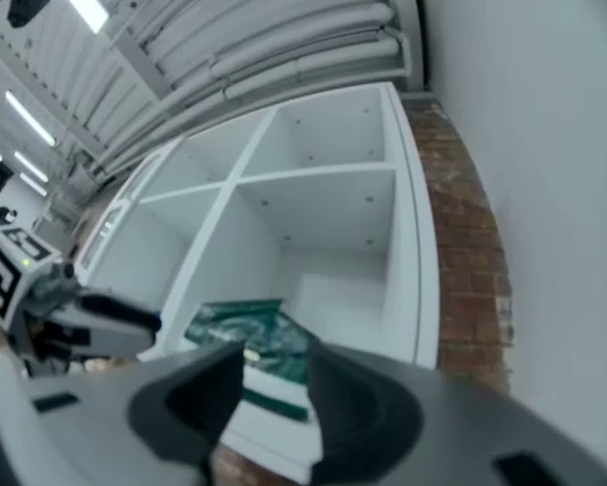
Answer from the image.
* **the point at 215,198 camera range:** 378 mm.
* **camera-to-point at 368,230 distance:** 369 mm.
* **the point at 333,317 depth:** 398 mm.
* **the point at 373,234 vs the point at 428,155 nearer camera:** The point at 373,234.
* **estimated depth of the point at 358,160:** 569 mm.
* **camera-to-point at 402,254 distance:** 194 mm.
